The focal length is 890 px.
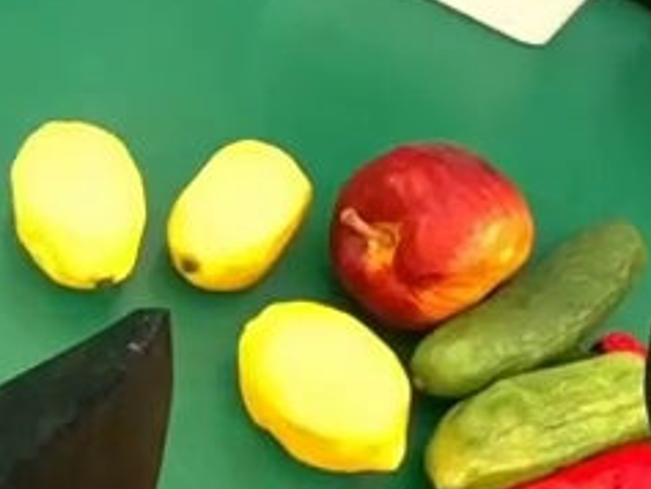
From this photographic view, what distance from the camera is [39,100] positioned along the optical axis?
1.278 ft

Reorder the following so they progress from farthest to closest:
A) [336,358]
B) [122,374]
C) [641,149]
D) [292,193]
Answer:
1. [641,149]
2. [292,193]
3. [336,358]
4. [122,374]

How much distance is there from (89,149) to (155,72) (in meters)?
0.112

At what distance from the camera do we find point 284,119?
442 millimetres

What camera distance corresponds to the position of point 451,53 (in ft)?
1.765

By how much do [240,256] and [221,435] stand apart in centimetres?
6.7

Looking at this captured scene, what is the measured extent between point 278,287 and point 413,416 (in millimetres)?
77

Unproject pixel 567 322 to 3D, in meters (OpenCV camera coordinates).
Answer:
(0.098, 0.032, 0.367)

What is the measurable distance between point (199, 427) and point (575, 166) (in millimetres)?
293

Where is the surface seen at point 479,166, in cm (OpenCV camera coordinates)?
(6.3, -3.2, 36.7)

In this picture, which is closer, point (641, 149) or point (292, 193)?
point (292, 193)

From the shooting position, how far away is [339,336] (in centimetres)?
31.8

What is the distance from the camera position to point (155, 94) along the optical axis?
0.419 m

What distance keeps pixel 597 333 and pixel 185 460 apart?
0.717 ft

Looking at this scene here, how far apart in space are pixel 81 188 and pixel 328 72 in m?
0.198

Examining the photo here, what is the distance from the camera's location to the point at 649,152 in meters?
0.556

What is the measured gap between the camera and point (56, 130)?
332 mm

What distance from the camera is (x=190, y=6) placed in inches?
18.49

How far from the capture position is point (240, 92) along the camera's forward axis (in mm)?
444

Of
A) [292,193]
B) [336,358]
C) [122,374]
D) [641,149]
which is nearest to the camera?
[122,374]

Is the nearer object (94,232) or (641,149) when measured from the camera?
(94,232)

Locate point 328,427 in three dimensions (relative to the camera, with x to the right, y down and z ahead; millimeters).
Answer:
(1, 61, 304)

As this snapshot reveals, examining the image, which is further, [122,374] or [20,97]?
[20,97]
